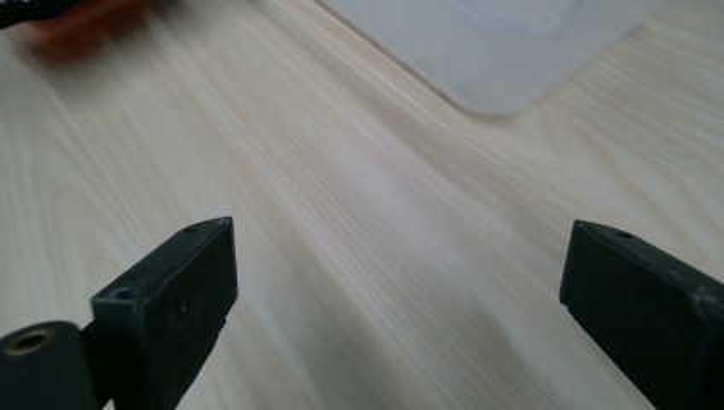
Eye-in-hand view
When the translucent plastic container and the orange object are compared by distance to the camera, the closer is the translucent plastic container.
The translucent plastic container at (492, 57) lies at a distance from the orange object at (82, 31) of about 23 cm.
